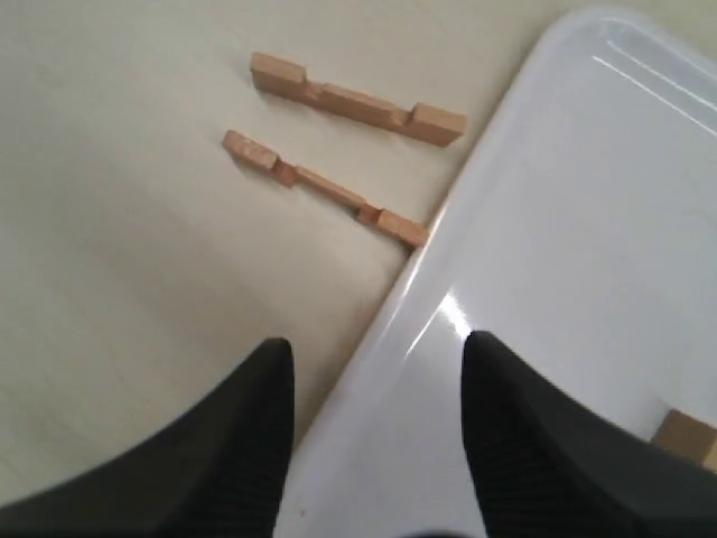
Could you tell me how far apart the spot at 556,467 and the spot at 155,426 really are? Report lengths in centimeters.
About 16.8 cm.
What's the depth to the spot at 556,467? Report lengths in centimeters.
About 6.8 cm.
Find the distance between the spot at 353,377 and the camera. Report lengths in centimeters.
About 20.4 cm.
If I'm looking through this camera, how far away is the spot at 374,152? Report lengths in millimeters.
About 214 mm.
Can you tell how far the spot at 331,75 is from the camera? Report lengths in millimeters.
About 214 mm.
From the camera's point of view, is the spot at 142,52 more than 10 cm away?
Yes.
